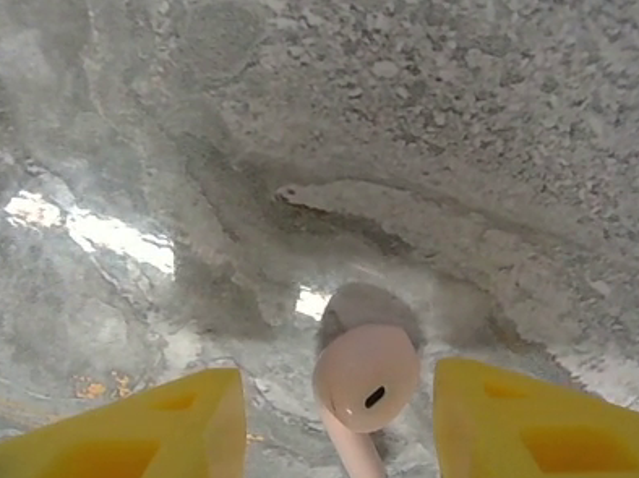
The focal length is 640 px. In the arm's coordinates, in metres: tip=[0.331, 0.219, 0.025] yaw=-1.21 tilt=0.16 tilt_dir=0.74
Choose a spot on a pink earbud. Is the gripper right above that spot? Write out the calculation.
Pink earbud: at (367, 371)
Going straight down, the gripper lands at: (339, 380)
Gap right in the image ≈ 0.004 m
Gap up in the image ≈ 0.001 m
Image right, in the arm's axes = (cos(yaw), sin(yaw)) = (cos(-1.21), sin(-1.21)) = (0.353, -0.936)
Image up, in the arm's axes = (-sin(yaw), cos(yaw)) = (0.936, 0.353)
Move = gap right × image right + gap up × image up = 0.004 × (0.353, -0.936) + 0.001 × (0.936, 0.353) = (0.002, -0.003) m
Goal = tip + move = (0.331, 0.219) + (0.002, -0.003) = (0.333, 0.216) m
Length of the move = √(0.002² + (-0.003)²) = 0.004 m
Lined up (within 0.02 m)? 0.004 < 0.02, so yes
